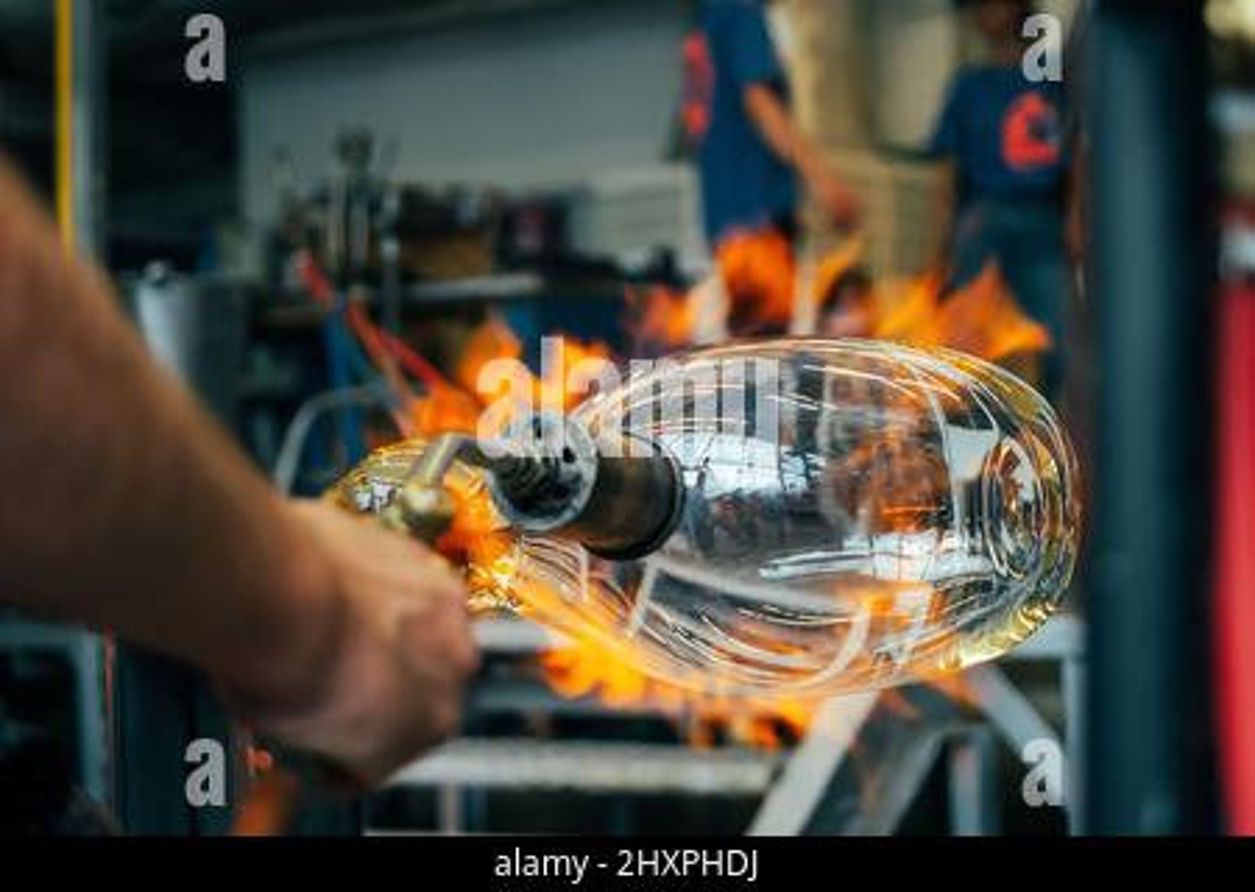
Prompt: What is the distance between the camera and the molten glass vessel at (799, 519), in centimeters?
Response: 126.0

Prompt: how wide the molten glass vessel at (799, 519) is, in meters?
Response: 0.169

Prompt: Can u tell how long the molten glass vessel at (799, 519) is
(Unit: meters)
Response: 0.350

